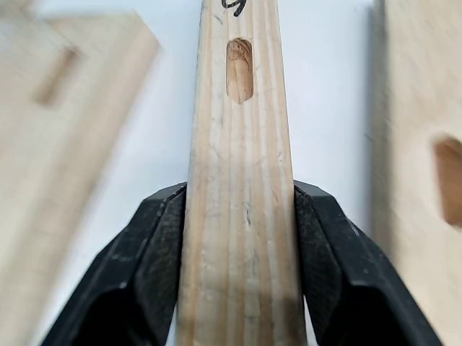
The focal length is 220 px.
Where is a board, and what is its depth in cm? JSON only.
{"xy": [240, 295], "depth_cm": 6.9}
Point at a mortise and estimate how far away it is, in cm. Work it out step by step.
Pixel: (240, 64)
Edge pixels: (226, 71), (252, 71)
Size in the image = 252 - 226 = 26 px
Real size ~ 1.2 cm
Depth = focal length * real size / size in the image = 220 * 1.2 / 26 = 10.2 cm
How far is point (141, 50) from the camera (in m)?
0.14
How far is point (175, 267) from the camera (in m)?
0.07
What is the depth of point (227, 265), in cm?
7.3
